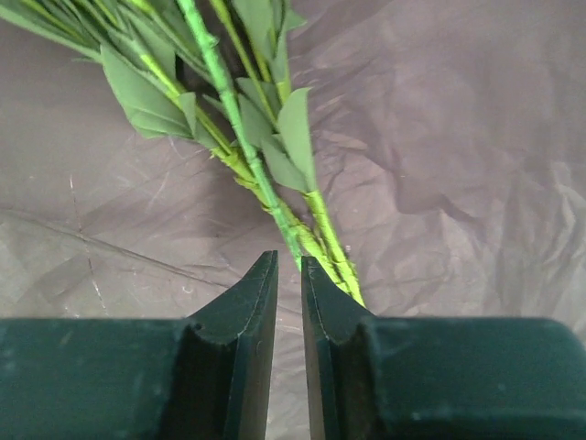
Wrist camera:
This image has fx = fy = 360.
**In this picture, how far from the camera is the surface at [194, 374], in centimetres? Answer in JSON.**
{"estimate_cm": 4}

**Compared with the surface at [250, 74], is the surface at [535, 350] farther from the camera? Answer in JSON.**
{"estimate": false}

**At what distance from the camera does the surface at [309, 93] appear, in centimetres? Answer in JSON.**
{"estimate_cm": 15}

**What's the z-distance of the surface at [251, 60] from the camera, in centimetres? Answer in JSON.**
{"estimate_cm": 13}

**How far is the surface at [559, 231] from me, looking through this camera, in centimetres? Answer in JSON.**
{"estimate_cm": 19}

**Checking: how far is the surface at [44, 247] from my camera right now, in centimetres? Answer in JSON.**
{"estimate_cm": 16}

